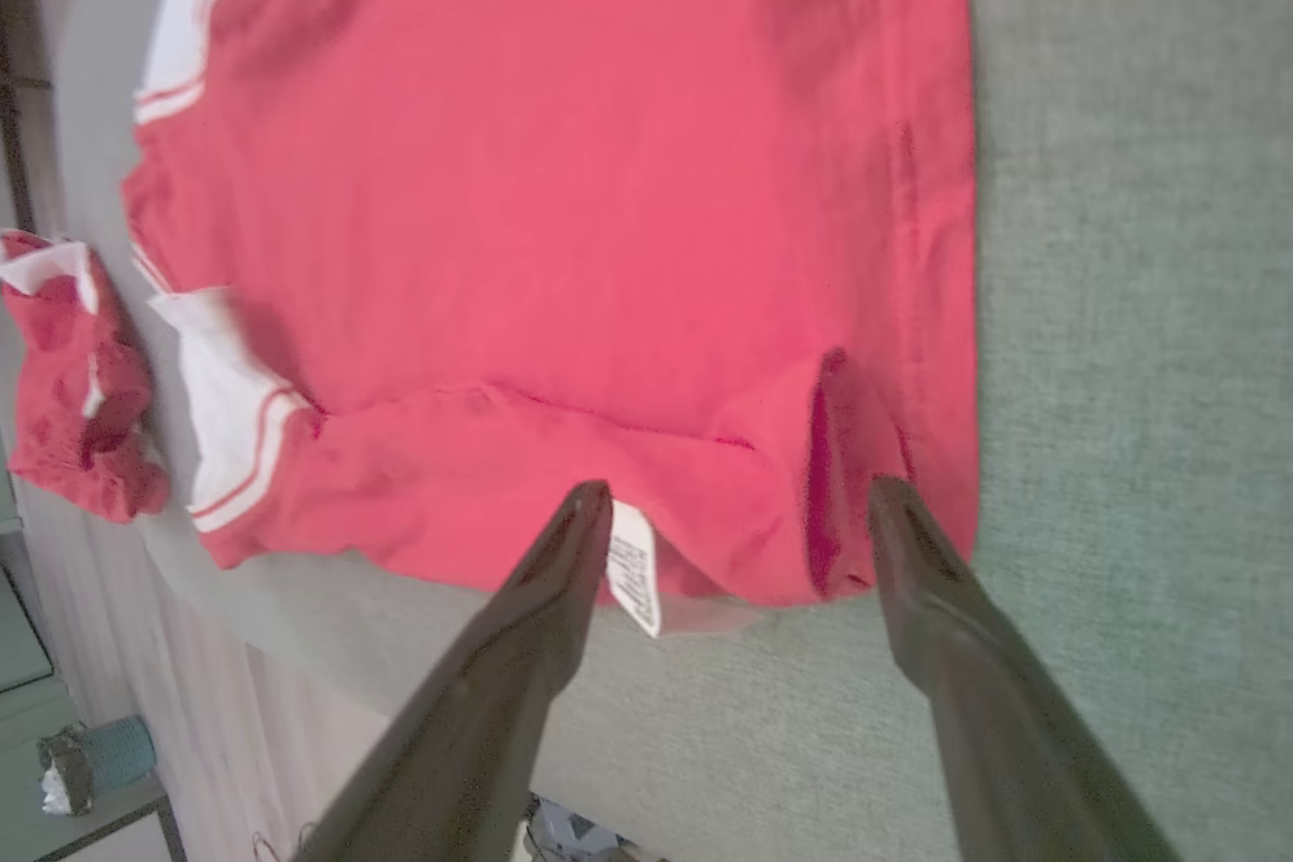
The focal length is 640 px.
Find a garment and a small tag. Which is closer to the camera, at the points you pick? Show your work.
Garment: pixel (85, 383), depth ≈ 38.8 cm
Small tag: pixel (632, 554), depth ≈ 15.5 cm
Compare the depths: 15.5 < 38.8
Answer: small tag
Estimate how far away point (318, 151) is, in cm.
24.8
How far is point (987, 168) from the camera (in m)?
0.131
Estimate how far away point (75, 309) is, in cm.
45.3
